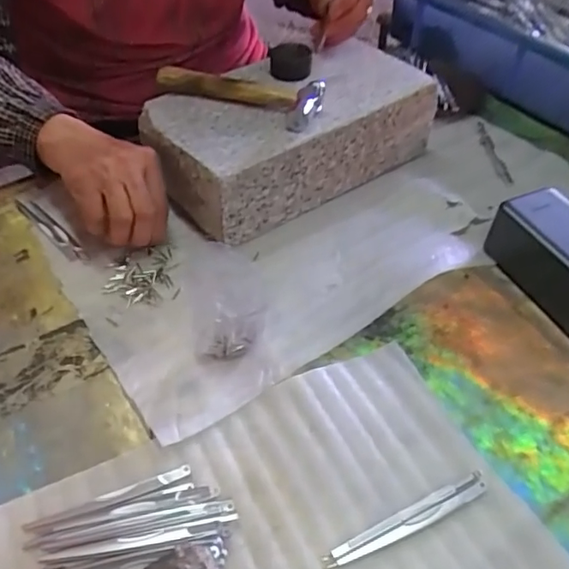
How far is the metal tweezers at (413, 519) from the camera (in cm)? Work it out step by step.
Edges: (325, 568), (482, 480)
Real size across the view ≈ 10.4 cm
Apparent size = √((482 − 325)² + (568 − 480)²) = 180 px
Focal length ≈ 550 px
Distance from the camera = focal length × real size ÷ apparent size = 550 × 10.4 ÷ 180 = 31.8 cm
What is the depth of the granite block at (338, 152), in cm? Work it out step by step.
Edges: (168, 195), (423, 72)
Real size across the view ≈ 26.7 cm
Apparent size = √((423 − 168)² + (195 − 72)²) = 283 px
Distance from the camera = focal length × real size ÷ apparent size = 550 × 26.7 ÷ 283 = 51.9 cm
